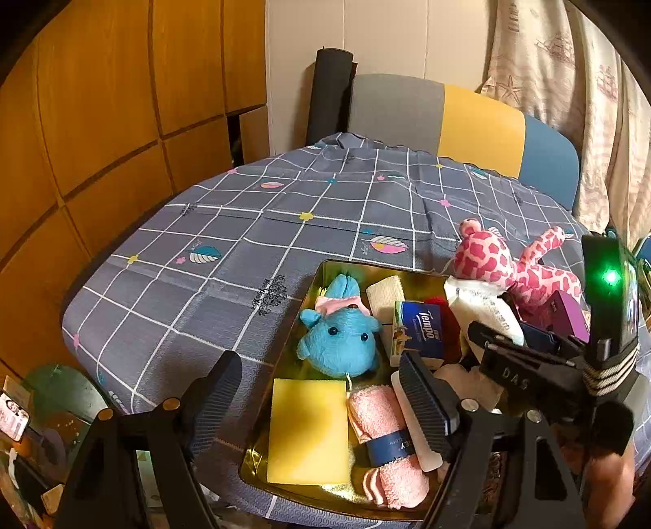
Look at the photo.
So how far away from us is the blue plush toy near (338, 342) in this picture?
Its depth is about 23.0 cm.
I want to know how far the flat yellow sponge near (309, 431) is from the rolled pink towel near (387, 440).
approx 6.7 cm
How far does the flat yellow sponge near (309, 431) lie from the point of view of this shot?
Somewhere near 19.0 cm.
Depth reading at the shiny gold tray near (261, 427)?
Roughly 20.1 cm.
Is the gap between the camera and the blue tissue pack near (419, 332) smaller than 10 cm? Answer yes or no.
No
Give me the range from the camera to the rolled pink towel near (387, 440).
Looks like 17.8 cm.
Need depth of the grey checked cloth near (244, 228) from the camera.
Looks like 47.2 cm.
